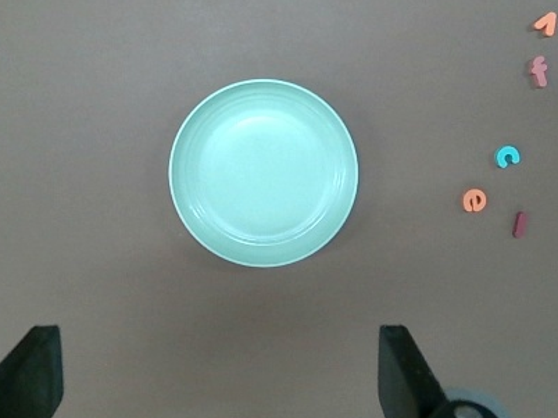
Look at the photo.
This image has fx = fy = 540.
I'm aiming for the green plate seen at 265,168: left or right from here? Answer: Right.
